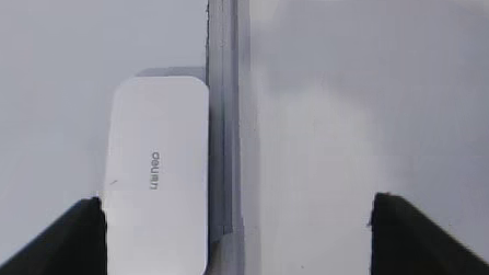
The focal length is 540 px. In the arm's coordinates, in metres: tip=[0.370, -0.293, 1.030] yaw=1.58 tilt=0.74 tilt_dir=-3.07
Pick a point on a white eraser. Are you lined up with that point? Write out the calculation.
White eraser: at (154, 197)
Where the gripper would land if lowered straight down: (250, 270)
Gap right in the image ≈ -0.054 m
Gap up in the image ≈ 0.039 m
Image right, in the arm's axes = (cos(yaw), sin(yaw)) = (cos(1.58), sin(1.58)) = (-0.009, 1.000)
Image up, in the arm's axes = (-sin(yaw), cos(yaw)) = (-1.000, -0.009)
Move = gap right × image right + gap up × image up = -0.054 × (-0.009, 1.000) + 0.039 × (-1.000, -0.009) = (-0.039, -0.054) m
Target = tip + move = (0.370, -0.293) + (-0.039, -0.054) = (0.331, -0.347) m
Length of the move = √((-0.039)² + (-0.054)²) = 0.067 m
Lined up (within 0.02 m)? 0.067 ≥ 0.02, so no
